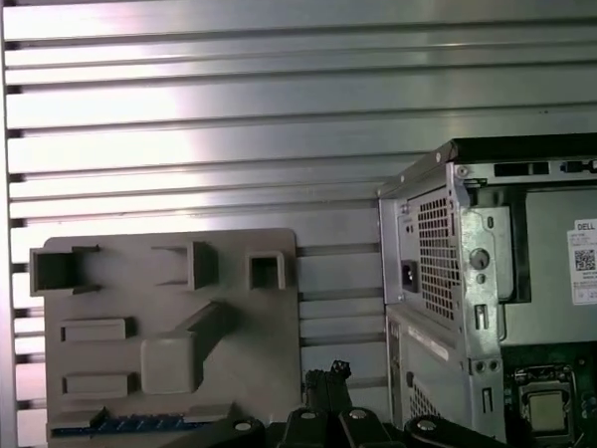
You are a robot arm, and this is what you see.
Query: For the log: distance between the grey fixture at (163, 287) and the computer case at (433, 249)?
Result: Roughly 22.2 cm.
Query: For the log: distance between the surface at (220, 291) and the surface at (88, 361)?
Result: Roughly 12.8 cm.
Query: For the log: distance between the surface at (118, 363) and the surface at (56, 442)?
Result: Roughly 8.5 cm.
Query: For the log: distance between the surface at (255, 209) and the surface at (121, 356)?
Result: Roughly 17.0 cm.
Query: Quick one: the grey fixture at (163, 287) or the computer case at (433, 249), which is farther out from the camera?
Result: The grey fixture.
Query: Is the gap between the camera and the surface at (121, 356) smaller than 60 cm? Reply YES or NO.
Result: YES.
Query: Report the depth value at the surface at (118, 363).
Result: Roughly 33.3 cm.
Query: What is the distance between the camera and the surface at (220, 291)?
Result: Roughly 33.8 cm.
